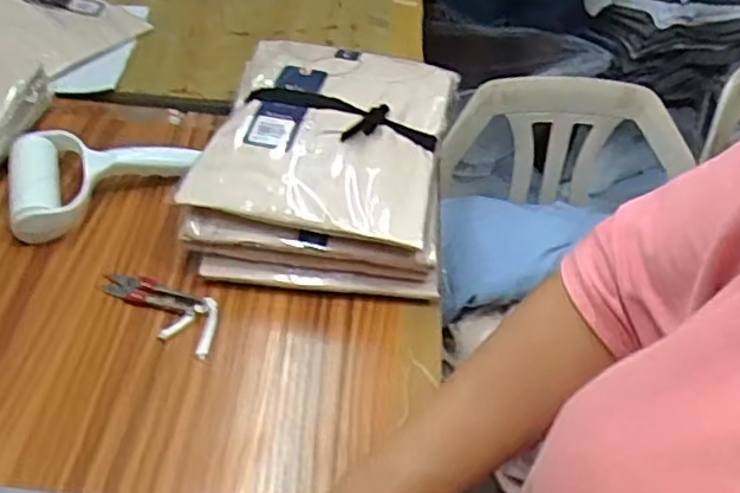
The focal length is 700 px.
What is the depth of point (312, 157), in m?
0.630
